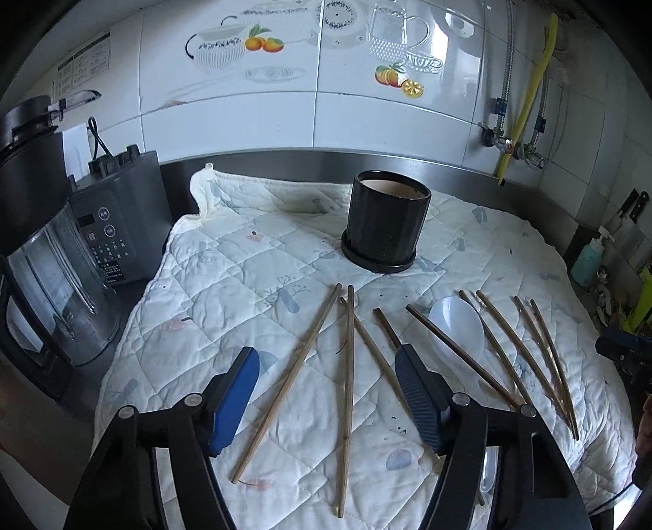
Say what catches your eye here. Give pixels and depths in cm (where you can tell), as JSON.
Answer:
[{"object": "white quilted cloth", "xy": [228, 285], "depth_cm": 29.5}, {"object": "black cylindrical holder", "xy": [385, 220], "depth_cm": 29.1}, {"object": "white plastic spoon", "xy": [459, 326], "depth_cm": 26.1}, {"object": "blender jug", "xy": [53, 294]}]

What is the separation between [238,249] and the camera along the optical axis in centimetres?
35.2

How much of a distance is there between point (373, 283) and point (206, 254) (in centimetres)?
24.1

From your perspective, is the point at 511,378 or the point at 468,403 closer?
the point at 468,403

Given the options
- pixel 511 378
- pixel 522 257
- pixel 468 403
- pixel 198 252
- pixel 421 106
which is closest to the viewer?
pixel 468 403

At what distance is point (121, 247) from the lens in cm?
24.6

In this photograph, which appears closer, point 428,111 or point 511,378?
point 511,378

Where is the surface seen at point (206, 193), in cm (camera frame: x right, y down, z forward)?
(-21.0, -15.7, 38.2)

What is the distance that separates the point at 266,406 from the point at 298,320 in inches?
3.94

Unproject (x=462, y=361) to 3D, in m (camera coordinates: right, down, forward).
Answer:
(0.144, 0.083, 0.229)

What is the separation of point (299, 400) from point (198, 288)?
0.190m

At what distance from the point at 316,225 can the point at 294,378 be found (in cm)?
27.3

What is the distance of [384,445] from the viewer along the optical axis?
171mm

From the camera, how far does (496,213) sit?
1.623ft

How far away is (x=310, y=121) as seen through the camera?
14.90 inches

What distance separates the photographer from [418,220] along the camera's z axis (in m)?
0.296

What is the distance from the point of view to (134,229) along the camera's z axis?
250mm

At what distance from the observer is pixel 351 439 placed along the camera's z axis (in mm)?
175
